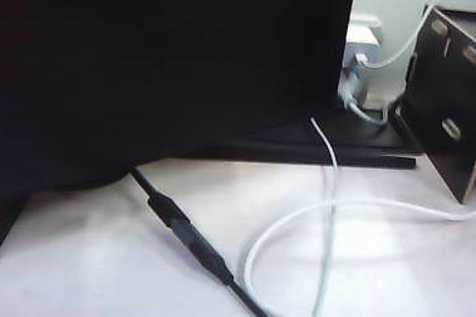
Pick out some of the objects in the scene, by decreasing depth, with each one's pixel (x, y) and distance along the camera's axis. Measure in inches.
- white power adapter: [352, 88]; 24.3 in
- white power adapter: [361, 39]; 22.3 in

